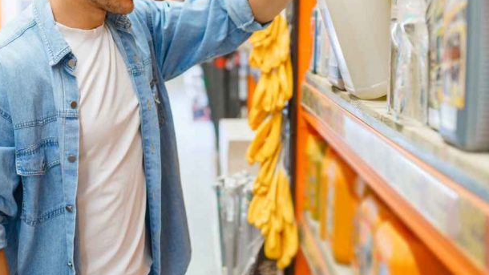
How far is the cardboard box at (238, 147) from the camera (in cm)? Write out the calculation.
Endpoints: (236, 118), (236, 173)
Real span: about 27.4 cm
Span in pixels = 173 - 118 = 55 px
Focal length: about 640 px
Distance = focal length * real span / span in pixels = 640 * 27.4 / 55 = 318.8 cm
